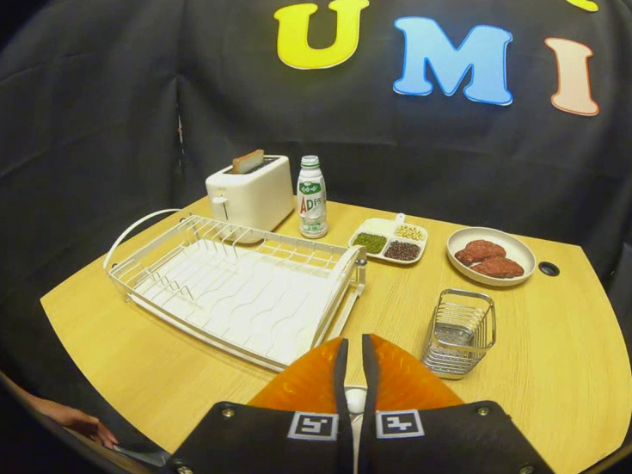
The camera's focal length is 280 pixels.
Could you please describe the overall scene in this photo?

A light wooden table holds various kitchen items and food in front of a black cloth backdrop with large colorful letters on it. A gripper with orange fingers reaches in from the bottom edge, and part of a person's hand is visible at the lower left.

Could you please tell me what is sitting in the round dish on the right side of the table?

Two reddish-brown patties that look like meat are in the dish.

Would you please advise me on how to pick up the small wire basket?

Grip it gently by its upper rim or one side wall and lift it straight up, keeping it level.

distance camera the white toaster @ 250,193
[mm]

Approximately 553mm

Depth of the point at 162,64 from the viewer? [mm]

Approximately 756mm

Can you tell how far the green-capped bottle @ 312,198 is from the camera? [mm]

Approximately 583mm

